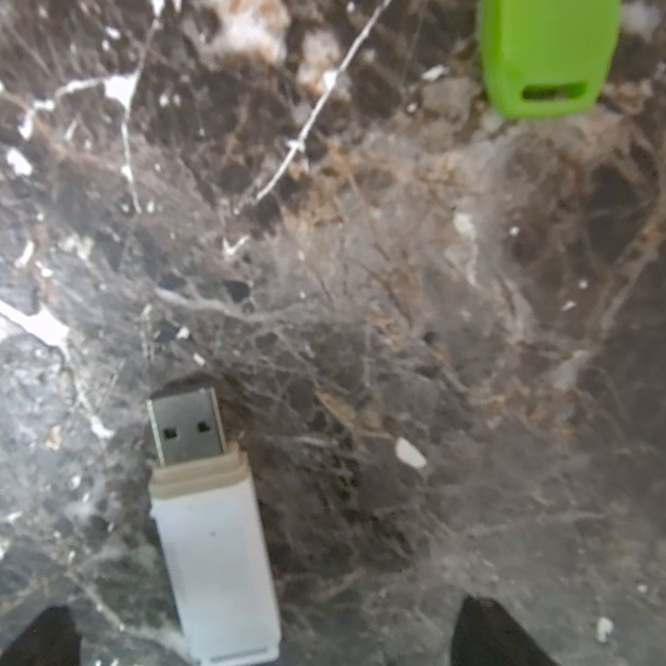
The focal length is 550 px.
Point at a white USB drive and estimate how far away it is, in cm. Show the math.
Position in the image: (213, 554)
Opposite edges: (157, 536), (261, 515)
Apparent size = sqrt((261 - 157)^2 + (536 - 515)^2) = 106 px
Physical size: about 1.9 cm
Depth = focal length * physical size / apparent size = 550 * 1.9 / 106 = 9.9 cm
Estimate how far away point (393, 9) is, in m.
0.089
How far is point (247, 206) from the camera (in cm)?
9.5
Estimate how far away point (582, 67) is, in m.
0.084
